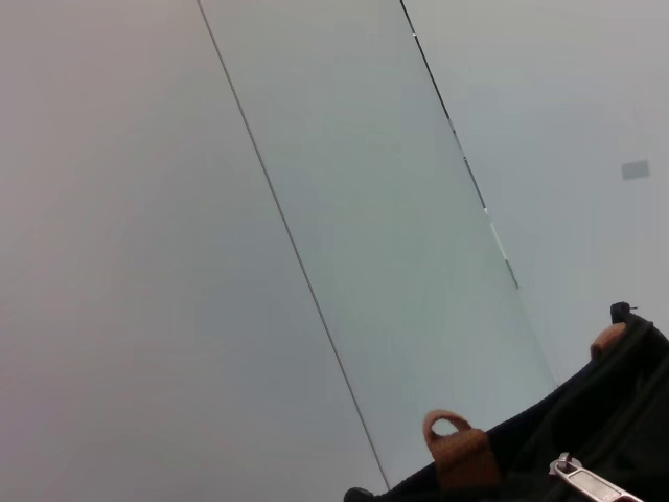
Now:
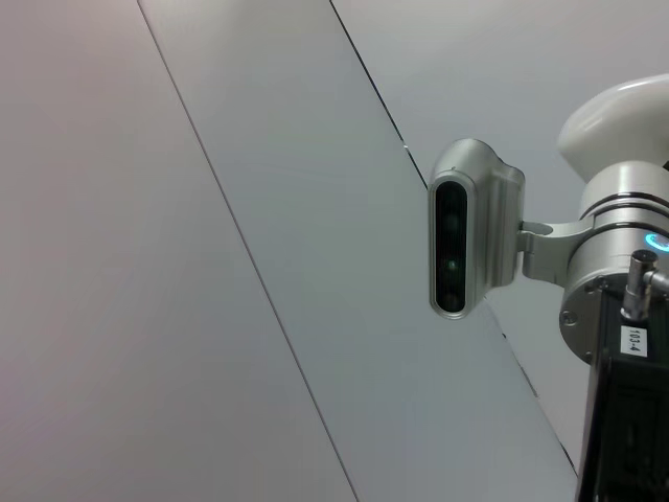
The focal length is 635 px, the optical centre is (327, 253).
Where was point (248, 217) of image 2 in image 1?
[245, 84]
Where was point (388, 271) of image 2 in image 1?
[385, 155]
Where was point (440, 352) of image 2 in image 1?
[430, 240]
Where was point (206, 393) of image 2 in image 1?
[200, 259]
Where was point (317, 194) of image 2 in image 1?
[317, 67]
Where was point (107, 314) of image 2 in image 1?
[99, 171]
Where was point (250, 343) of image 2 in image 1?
[244, 214]
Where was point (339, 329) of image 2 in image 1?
[333, 209]
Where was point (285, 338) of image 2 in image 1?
[280, 212]
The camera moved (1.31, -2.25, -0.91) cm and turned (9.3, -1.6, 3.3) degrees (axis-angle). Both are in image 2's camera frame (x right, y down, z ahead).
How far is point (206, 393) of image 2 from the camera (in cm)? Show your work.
In image 1: (200, 259)
Lens distortion: small
With the camera's turn undone = (200, 259) rotated by (-9.3, 1.6, -3.3) degrees = (220, 370)
Parallax in y = 370 - 393 = -23 px
Pixels from centre = 370 - 253 = 117 px
Depth = (focal length * move down - pixels from centre * move ahead) / parallax = (635 * (-2.25) - 117 * (-0.91)) / (-23) = (-1428.75 - (-106.47)) / (-23) = -1322.28 / (-23) = 57.5 cm
